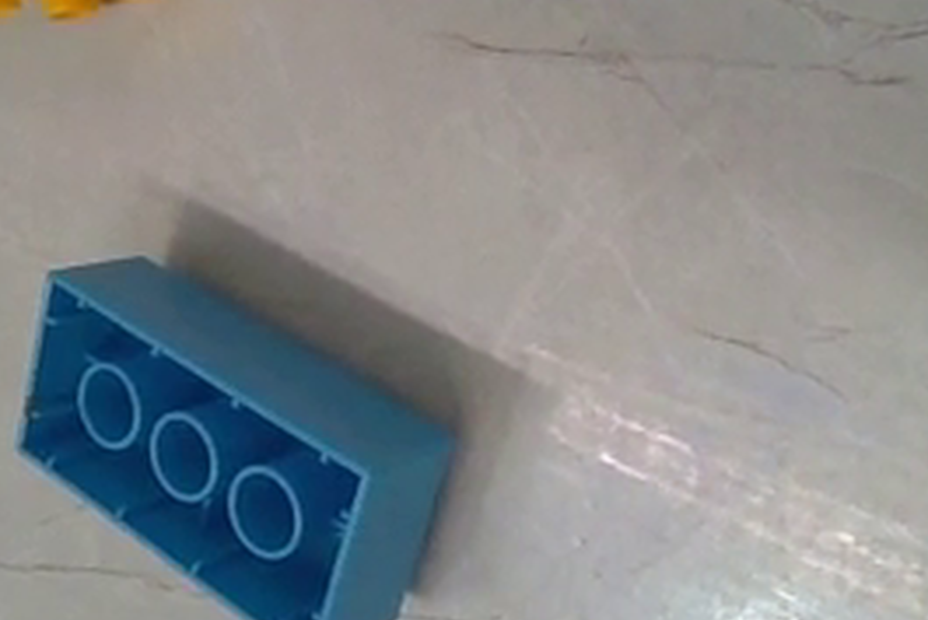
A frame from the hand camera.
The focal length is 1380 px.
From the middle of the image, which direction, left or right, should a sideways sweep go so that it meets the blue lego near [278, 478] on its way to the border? left
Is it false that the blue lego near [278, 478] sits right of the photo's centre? yes
